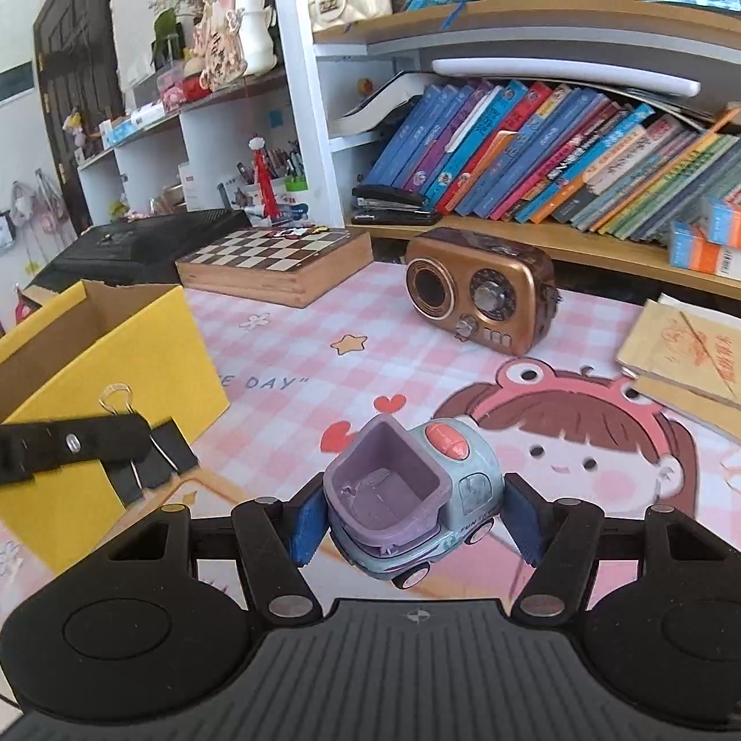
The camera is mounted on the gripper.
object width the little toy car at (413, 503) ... 2.0 inches
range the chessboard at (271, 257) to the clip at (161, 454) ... 15.1 inches
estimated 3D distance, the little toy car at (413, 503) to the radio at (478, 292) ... 9.7 inches
